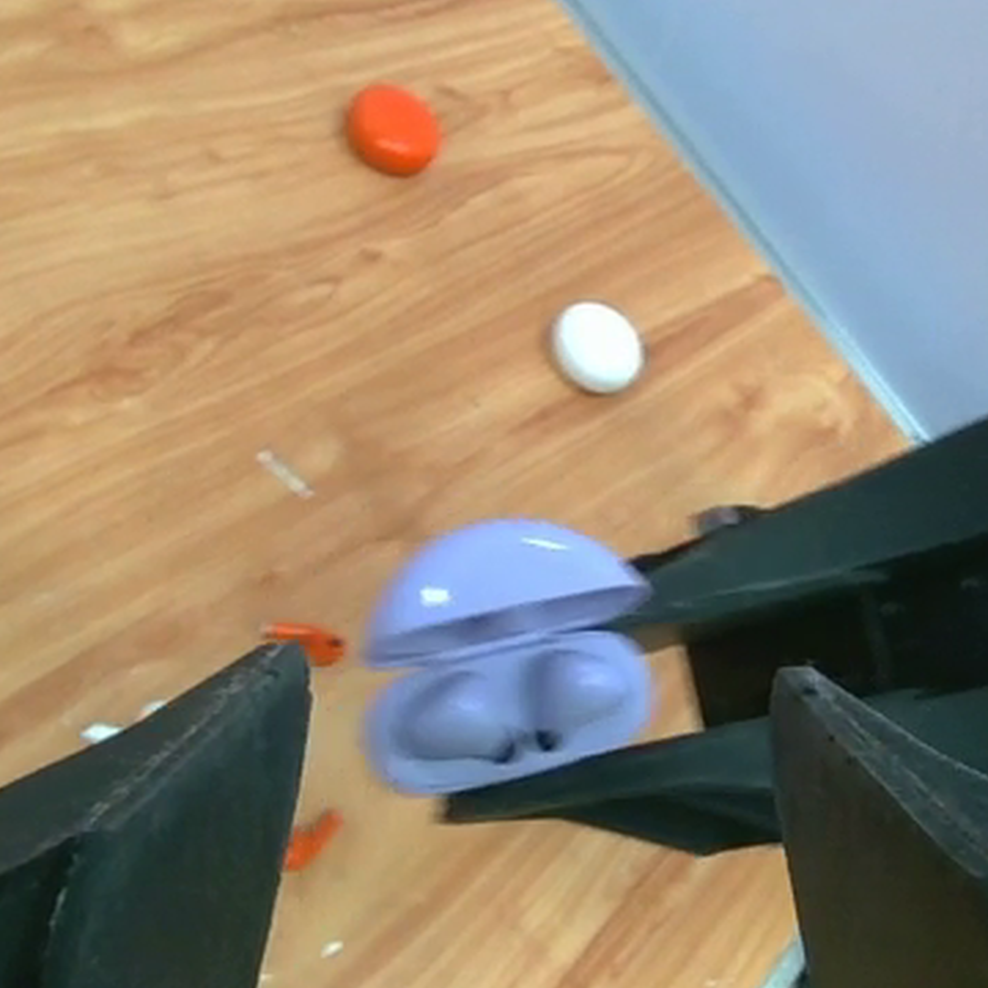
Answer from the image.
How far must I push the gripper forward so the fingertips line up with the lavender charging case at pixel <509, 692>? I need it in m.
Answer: 0.010 m
